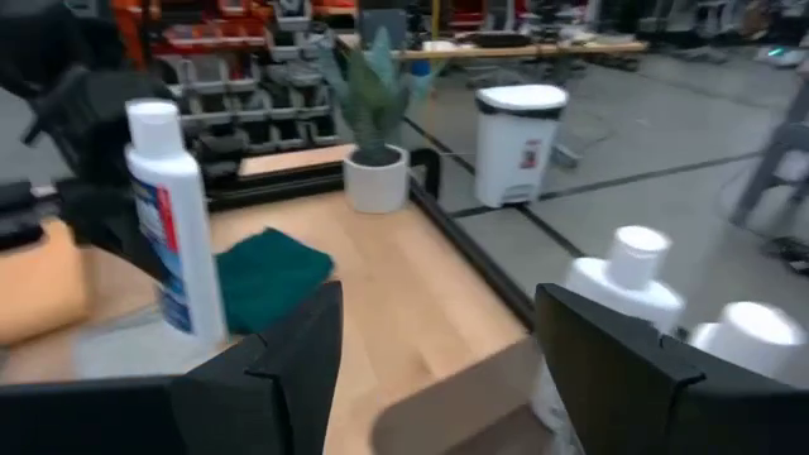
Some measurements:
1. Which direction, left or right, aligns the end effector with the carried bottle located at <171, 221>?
left
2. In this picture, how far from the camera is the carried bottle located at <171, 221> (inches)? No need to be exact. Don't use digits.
ten inches
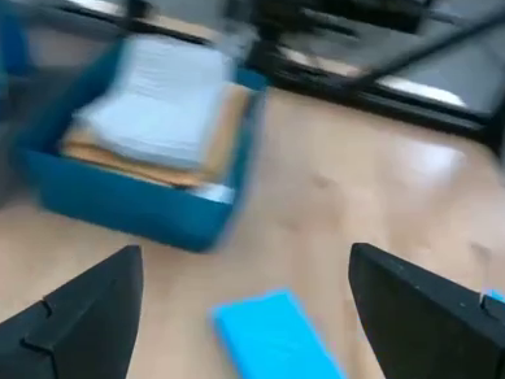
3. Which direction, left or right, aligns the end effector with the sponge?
right
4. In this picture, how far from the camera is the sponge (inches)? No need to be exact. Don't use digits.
eleven inches
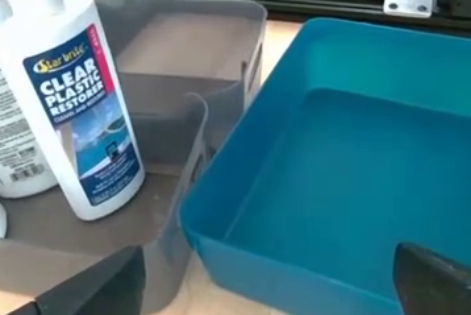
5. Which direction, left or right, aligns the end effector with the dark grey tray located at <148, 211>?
left
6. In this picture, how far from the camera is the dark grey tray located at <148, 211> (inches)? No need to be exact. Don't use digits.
thirteen inches
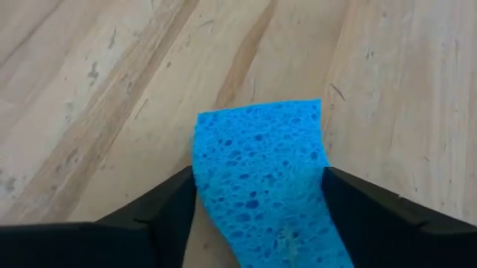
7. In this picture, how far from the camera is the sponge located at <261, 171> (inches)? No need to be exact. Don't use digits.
four inches
